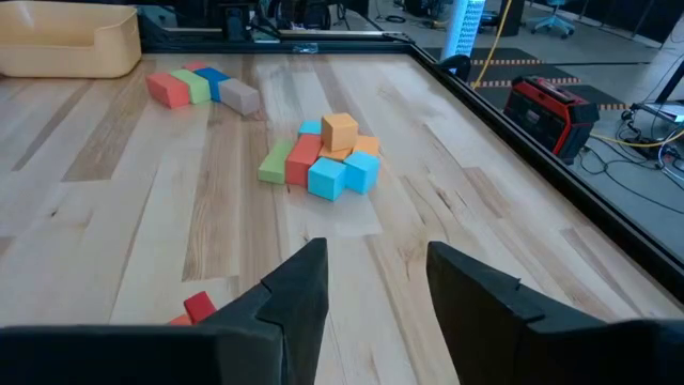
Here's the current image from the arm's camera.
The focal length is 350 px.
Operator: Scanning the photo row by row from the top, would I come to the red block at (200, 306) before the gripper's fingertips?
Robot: Nope
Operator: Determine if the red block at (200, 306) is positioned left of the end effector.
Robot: Yep
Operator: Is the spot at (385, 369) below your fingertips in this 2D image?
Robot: Yep
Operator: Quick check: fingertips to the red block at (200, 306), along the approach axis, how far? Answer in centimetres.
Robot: 8.5 centimetres
